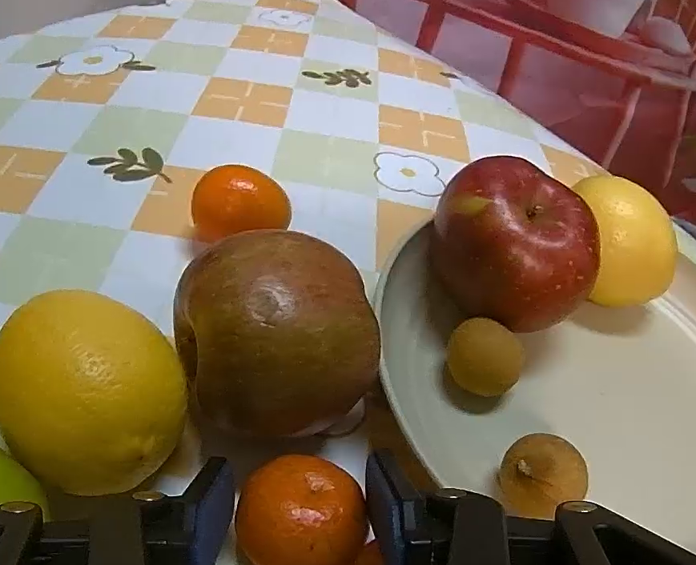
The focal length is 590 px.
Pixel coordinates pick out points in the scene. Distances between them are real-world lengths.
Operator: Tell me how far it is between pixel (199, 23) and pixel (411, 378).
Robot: 37.9 centimeters.
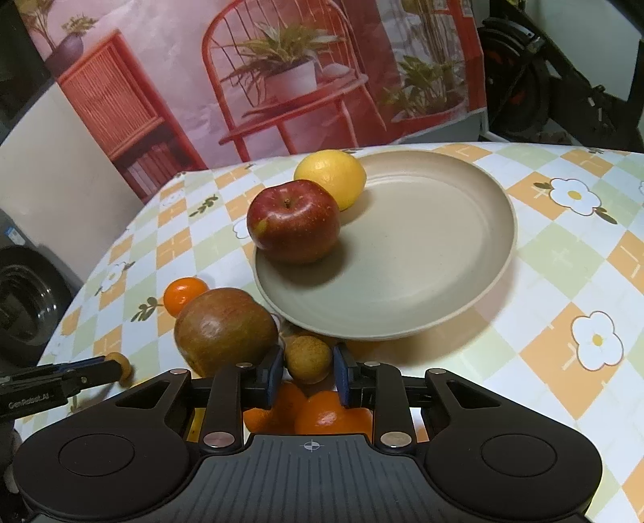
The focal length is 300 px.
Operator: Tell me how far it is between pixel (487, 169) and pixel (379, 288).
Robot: 17.7 centimeters.
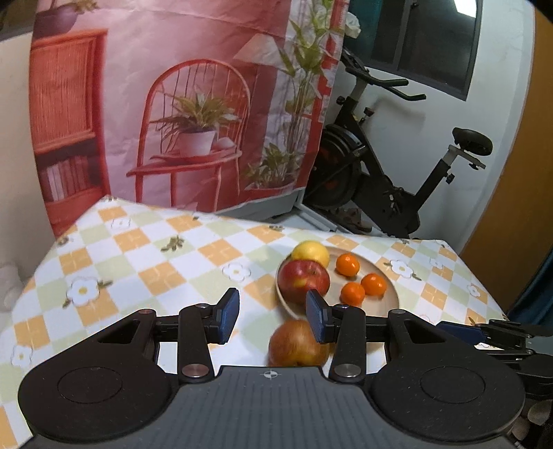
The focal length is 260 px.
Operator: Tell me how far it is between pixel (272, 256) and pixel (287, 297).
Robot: 11.5 centimeters.
